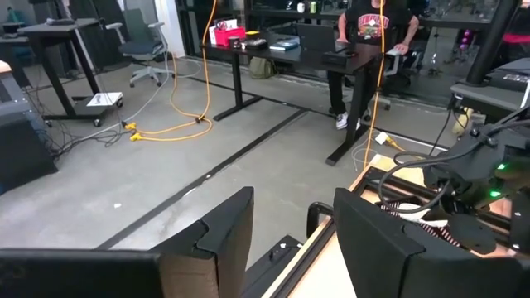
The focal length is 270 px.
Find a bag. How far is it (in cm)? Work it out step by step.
Location: (262, 69)
Endpoints: (249, 68), (274, 68)
Size in the image = 274 - 249 = 25 px
Actual size ≈ 38.0 cm
Distance from the camera = focal length × actual size / size in the image = 270 × 38.0 / 25 = 410.4 cm
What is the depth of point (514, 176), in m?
0.351
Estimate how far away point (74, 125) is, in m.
2.920
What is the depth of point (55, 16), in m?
2.901
